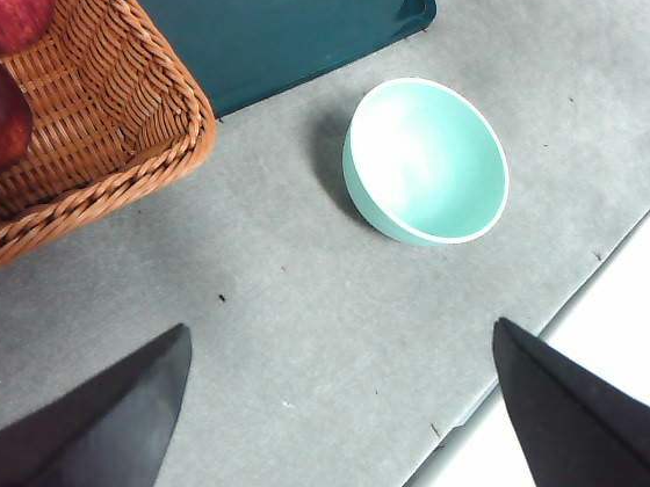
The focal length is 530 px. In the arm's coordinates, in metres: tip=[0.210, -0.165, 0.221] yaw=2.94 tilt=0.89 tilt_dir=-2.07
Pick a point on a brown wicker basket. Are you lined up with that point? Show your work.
Brown wicker basket: at (124, 118)
Where the gripper would land if lowered straight down: (224, 421)
Offset right in the image ~ -0.079 m
Offset up in the image ~ 0.163 m
Image right, in the arm's axes = (cos(yaw), sin(yaw)) = (cos(2.94), sin(2.94)) = (-0.980, 0.200)
Image up, in the arm's axes = (-sin(yaw), cos(yaw)) = (-0.200, -0.980)
Move = offset right * image right + offset up * image up = -0.079 * (-0.980, 0.200) + 0.163 * (-0.200, -0.980) = (0.045, -0.176) m
Goal = tip + move = (0.210, -0.165) + (0.045, -0.176) = (0.255, -0.341) m
Distance to move = sqrt(0.045**2 + (-0.176)**2) = 0.182 m
Lined up (within 0.02 m)? 0.182 >= 0.02, so no
